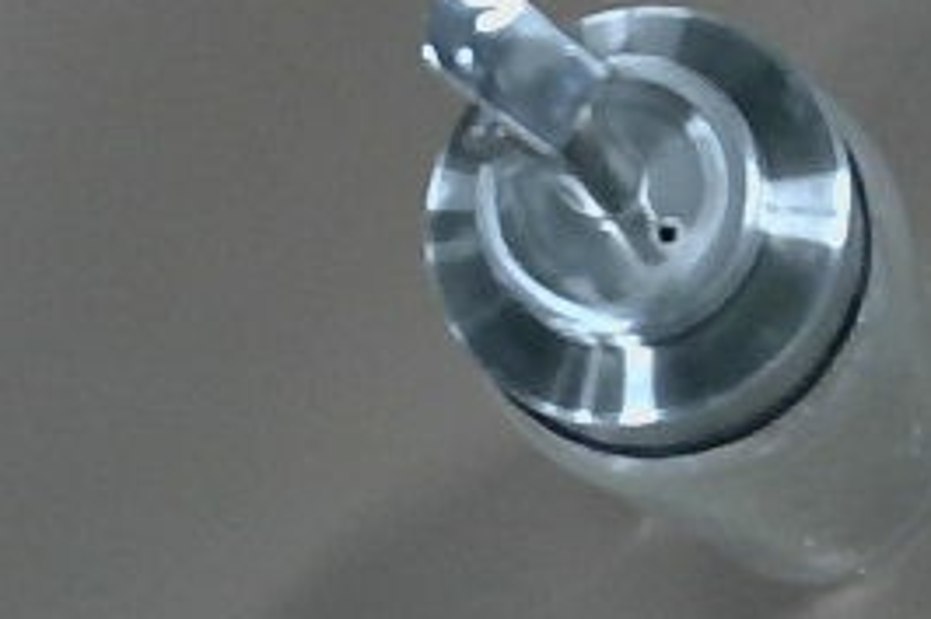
* **the metal cap at <645, 222> depth from viewpoint:** 18.0 centimeters.
* **the metal cap at <645, 222> measured width:** 5.1 centimeters.
